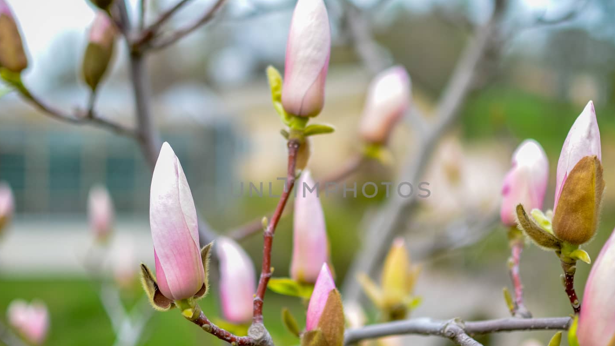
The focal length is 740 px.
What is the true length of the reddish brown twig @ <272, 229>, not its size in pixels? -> 84 mm
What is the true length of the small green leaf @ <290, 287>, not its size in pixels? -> 23 mm
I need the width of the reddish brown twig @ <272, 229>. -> 4 mm
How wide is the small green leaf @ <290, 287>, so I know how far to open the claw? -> 9 mm
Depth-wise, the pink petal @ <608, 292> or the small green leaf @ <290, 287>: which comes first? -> the pink petal
